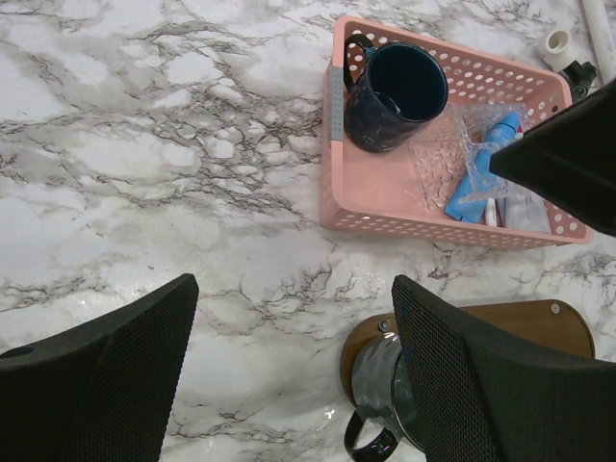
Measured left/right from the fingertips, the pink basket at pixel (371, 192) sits three inches to the right.
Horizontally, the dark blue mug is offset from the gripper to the right.
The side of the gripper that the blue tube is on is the right.
